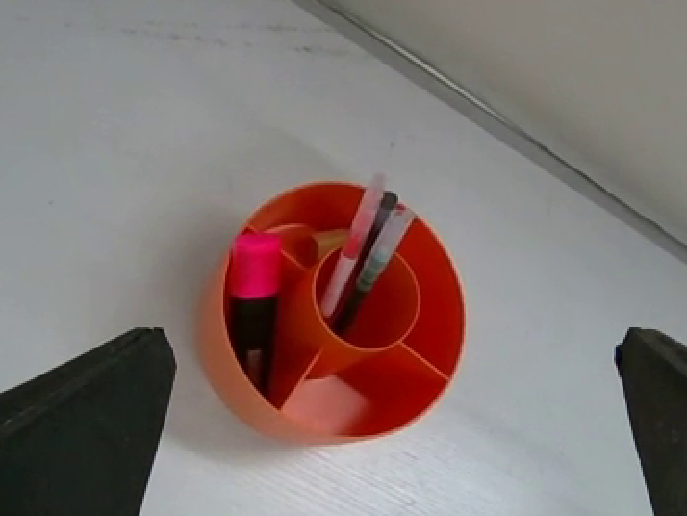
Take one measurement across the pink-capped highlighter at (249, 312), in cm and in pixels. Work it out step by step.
Real size ≈ 2.6 cm
Edge pixels: (228, 311), (276, 315)
Apparent size = sqrt((276 - 228)^2 + (315 - 311)^2) = 48 px
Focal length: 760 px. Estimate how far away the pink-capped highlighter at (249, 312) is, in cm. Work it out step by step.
Distance = focal length * real size / apparent size = 760 * 2.6 / 48 = 41.2 cm
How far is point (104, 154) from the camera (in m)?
0.481
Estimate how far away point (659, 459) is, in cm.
12.9
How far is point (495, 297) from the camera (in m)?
0.588
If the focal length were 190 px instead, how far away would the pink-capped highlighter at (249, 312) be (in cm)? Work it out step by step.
Distance = focal length * real size / apparent size = 190 * 2.6 / 48 = 10.3 cm
